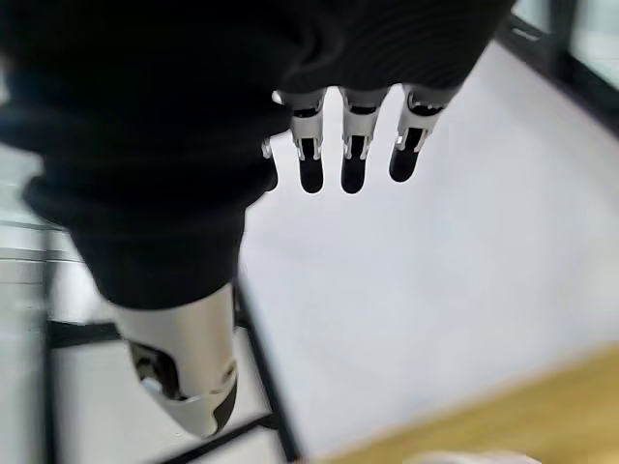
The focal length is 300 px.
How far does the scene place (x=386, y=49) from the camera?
0.200 ft

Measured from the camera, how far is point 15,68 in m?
0.037

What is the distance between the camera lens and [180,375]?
6.1 centimetres

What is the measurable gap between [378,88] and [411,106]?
65mm

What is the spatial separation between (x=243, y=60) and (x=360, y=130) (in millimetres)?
126

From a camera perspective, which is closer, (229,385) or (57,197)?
(57,197)

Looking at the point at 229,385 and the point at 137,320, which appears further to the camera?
the point at 229,385

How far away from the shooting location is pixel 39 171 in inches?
1.70

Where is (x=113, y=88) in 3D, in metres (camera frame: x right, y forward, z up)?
(-0.023, 0.038, 0.020)

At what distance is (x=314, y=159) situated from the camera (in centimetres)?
19.1

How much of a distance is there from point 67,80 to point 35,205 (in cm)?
1.8

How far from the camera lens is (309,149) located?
183 mm

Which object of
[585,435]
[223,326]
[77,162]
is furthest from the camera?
[585,435]

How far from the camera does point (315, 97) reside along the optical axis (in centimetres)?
12.0

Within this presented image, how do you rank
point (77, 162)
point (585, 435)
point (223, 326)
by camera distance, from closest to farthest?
1. point (77, 162)
2. point (223, 326)
3. point (585, 435)

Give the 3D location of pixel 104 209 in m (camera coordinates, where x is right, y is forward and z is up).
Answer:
(-0.027, 0.043, 0.005)

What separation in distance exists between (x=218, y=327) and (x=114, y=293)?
2.1 cm

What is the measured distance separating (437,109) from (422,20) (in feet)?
0.263

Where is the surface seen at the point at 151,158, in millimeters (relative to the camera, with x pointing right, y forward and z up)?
(-20, 43, 12)

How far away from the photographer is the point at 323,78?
0.067m

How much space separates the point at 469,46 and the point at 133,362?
0.091 m

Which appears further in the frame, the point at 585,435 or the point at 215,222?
the point at 585,435

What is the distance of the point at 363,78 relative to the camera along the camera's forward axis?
69 mm
